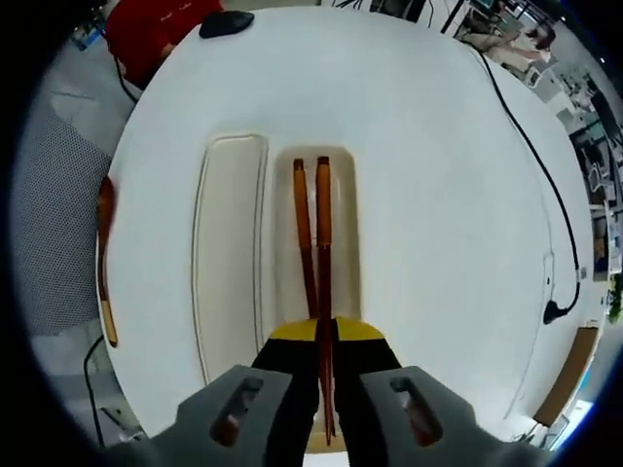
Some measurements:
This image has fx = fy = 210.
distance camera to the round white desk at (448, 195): 0.154 m
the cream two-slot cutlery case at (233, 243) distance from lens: 0.136 m
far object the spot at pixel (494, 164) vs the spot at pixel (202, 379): the spot at pixel (494, 164)
